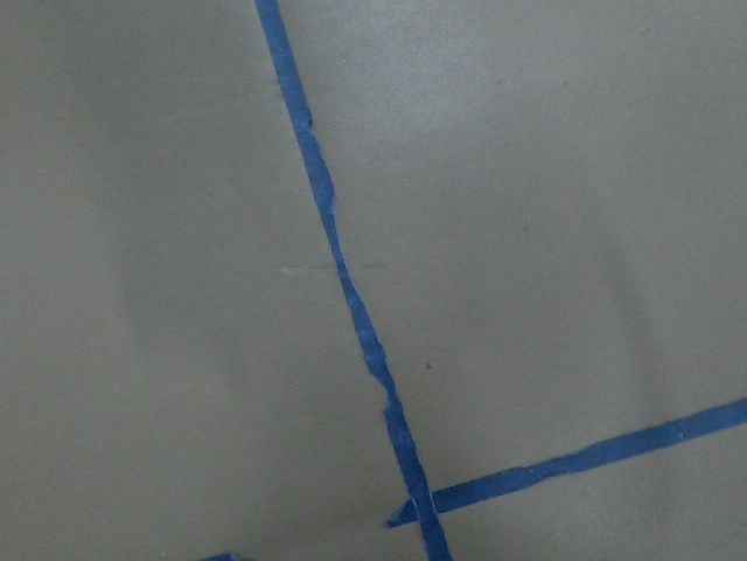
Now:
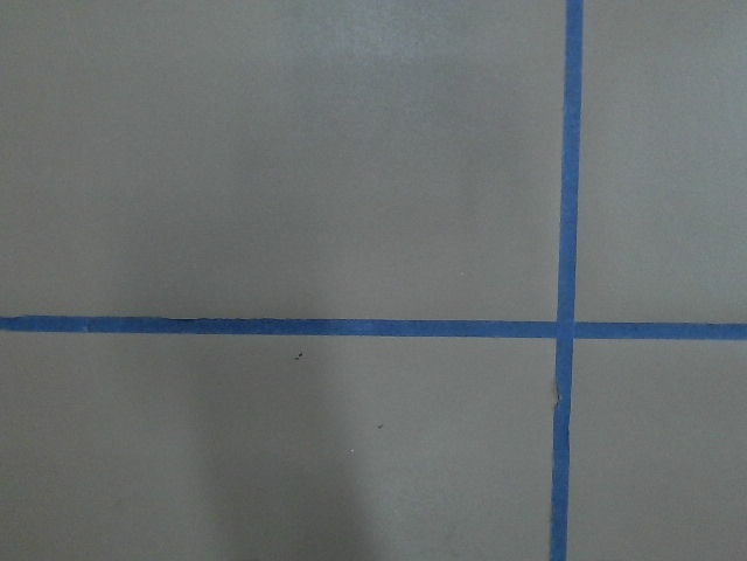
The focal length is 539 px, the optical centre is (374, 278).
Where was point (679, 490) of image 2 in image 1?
out of view
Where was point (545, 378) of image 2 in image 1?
out of view
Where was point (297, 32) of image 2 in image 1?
out of view
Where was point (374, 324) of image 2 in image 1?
out of view
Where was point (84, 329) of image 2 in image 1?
[673, 435]
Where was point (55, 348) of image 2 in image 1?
[642, 475]
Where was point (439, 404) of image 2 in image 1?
out of view
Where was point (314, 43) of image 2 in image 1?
out of view
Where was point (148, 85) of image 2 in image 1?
[647, 90]
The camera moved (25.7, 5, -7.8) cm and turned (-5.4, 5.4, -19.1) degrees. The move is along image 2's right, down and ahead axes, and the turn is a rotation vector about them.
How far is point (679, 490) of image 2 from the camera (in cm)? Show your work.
In image 1: out of view, so can't triangulate
Depth: about 32.9 cm
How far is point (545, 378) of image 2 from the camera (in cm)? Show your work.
In image 1: out of view, so can't triangulate
Depth: about 32.7 cm
